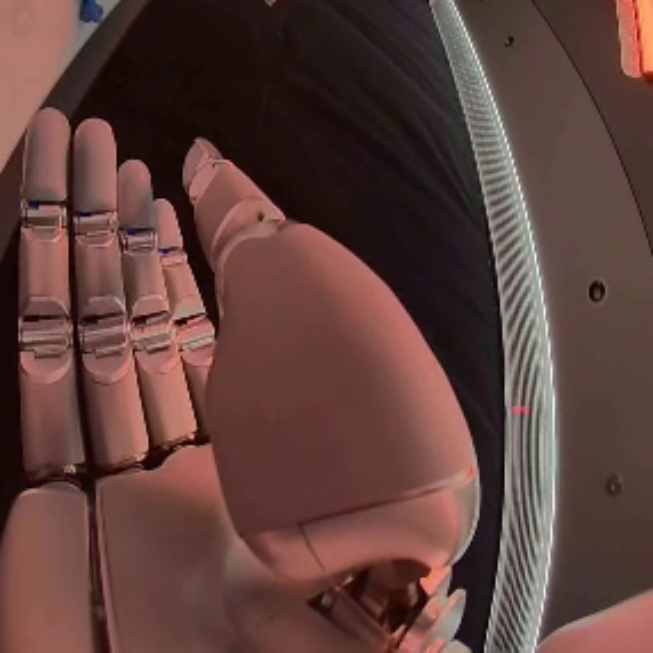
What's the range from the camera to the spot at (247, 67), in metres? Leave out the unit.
0.817
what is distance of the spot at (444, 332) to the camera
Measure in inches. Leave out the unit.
42.9
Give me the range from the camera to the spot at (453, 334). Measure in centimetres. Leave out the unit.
112.2
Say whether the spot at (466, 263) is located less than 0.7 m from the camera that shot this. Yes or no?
No.
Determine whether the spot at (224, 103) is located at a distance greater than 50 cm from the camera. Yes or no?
Yes.
